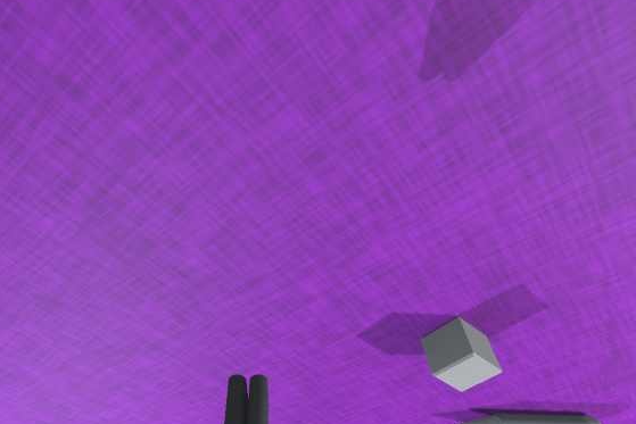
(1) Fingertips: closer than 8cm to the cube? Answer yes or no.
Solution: no
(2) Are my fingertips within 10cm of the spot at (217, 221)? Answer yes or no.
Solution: yes
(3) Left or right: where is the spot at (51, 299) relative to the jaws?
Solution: left
